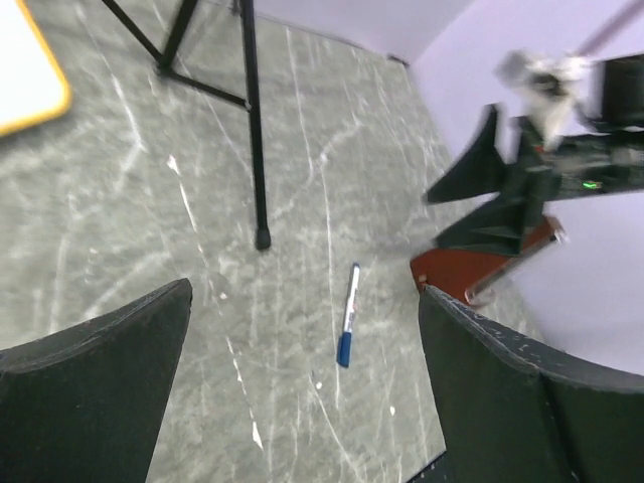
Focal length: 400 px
[INFO] the whiteboard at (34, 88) lateral offset from jaws: Left by 256 mm
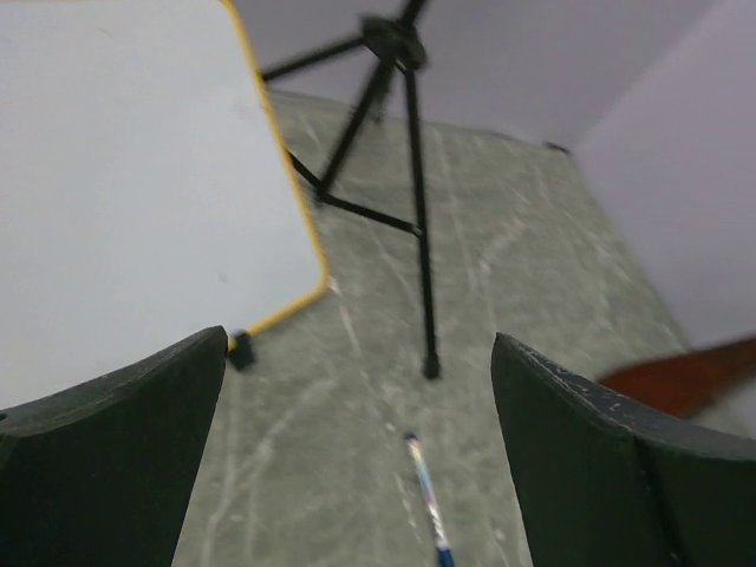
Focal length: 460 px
[INFO] the marker lateral offset from jaws: Right by 62 mm
